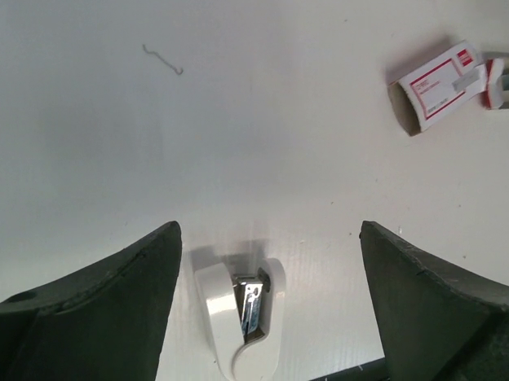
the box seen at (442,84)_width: 3.6 centimetres
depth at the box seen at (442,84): 22.8 centimetres
